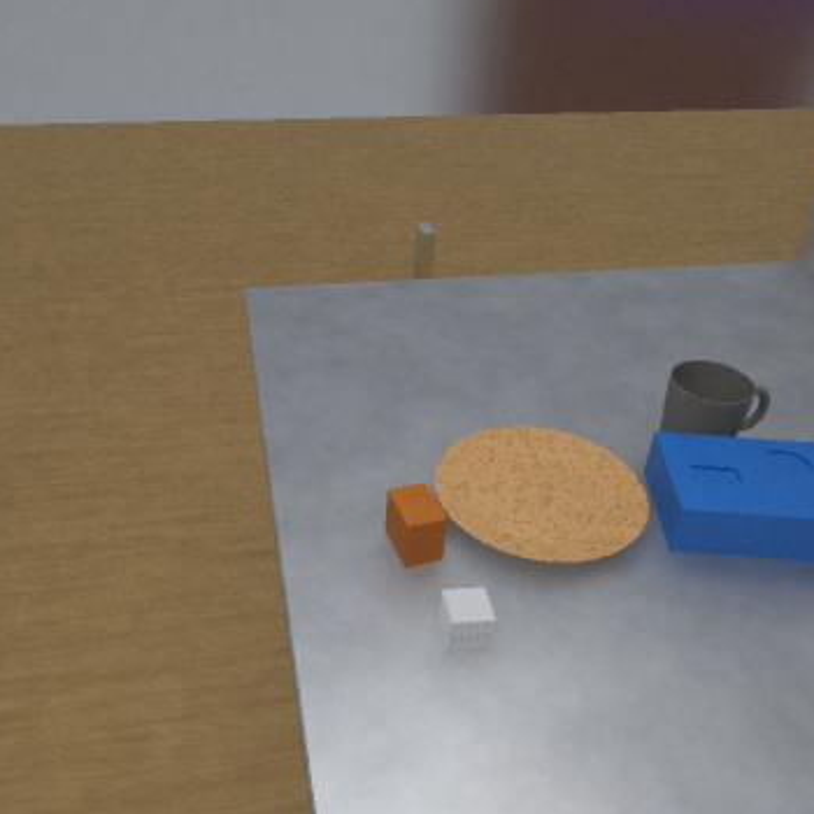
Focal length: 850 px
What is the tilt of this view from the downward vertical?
Approximately 56 deg.
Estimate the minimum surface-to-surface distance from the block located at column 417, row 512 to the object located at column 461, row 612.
Approximately 2.4 inches.
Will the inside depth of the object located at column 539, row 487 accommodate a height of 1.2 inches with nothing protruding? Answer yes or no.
No.
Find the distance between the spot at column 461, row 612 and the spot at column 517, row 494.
Approximately 7.8 inches.
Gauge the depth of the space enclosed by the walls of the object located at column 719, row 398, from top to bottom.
Approximately 2.8 inches.
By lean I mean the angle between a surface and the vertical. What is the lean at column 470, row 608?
Approximately 89 deg.
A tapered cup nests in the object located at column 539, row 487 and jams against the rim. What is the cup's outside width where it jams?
Approximately 7.6 inches.
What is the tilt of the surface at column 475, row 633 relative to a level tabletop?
Approximately 89 deg.
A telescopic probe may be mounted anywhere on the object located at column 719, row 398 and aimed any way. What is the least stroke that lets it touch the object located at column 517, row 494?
Approximately 2.8 inches.
